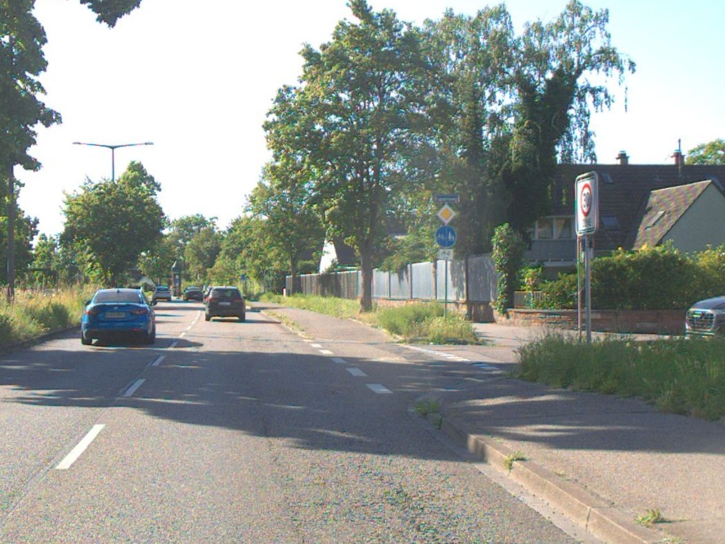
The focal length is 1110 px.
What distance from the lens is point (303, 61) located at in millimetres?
43044

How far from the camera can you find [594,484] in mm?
8230

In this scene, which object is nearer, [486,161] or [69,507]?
[69,507]

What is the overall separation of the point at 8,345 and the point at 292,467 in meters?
18.0

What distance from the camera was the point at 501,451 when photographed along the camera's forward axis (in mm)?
9994

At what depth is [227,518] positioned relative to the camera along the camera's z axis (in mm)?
7545

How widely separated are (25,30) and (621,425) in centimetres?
2162

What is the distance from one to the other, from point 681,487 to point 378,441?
3992 mm

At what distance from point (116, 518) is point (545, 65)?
51.3m

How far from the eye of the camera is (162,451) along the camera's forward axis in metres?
10.6

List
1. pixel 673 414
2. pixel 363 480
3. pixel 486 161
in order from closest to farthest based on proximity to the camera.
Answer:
pixel 363 480 → pixel 673 414 → pixel 486 161

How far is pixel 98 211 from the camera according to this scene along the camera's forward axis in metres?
75.6

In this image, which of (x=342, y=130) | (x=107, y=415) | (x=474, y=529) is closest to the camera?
(x=474, y=529)

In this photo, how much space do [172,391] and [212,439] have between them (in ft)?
17.0

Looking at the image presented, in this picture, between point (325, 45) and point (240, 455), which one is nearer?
point (240, 455)

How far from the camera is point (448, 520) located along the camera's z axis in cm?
767

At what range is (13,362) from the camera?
76.4 feet

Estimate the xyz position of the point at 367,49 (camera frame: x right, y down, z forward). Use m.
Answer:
(0.18, -8.52, 45.05)

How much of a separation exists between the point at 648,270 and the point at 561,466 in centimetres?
2277

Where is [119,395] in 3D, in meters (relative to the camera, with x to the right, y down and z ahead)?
(-3.52, 1.70, 15.90)

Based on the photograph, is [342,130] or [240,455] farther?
[342,130]

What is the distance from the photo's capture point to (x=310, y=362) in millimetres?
22893

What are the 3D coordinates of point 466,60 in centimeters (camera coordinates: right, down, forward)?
(452, -885, 4961)
